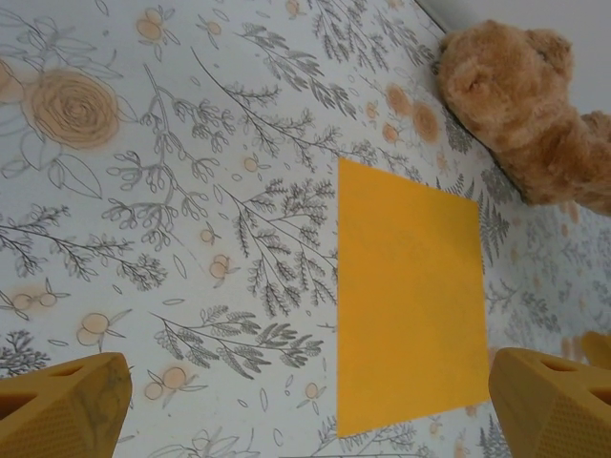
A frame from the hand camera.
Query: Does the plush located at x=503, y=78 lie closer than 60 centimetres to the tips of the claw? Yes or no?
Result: yes
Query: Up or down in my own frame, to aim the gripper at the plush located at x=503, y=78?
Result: To aim directly at the plush located at x=503, y=78, the end effector must shift, in its own frame, up.
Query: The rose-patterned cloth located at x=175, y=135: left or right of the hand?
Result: Pretty sure it's left.
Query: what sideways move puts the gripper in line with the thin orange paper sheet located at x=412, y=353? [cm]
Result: I'd say 8.6 centimetres to the right.
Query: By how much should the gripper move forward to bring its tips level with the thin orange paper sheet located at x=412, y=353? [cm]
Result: About 16.2 centimetres, forward only.
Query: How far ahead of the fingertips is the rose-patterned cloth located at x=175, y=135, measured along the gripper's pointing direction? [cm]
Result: 14.3 centimetres ahead.
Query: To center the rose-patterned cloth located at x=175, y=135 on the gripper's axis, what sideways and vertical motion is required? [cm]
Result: It's 7.5 centimetres to the left and 2.9 centimetres up in the gripper's frame.
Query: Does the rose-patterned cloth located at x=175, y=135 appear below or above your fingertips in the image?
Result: The rose-patterned cloth located at x=175, y=135 appears above the fingertips in the image.
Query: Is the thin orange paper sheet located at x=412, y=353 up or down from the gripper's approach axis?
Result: It's down.
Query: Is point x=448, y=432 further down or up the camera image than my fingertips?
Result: Point x=448, y=432 is further down in the camera image.
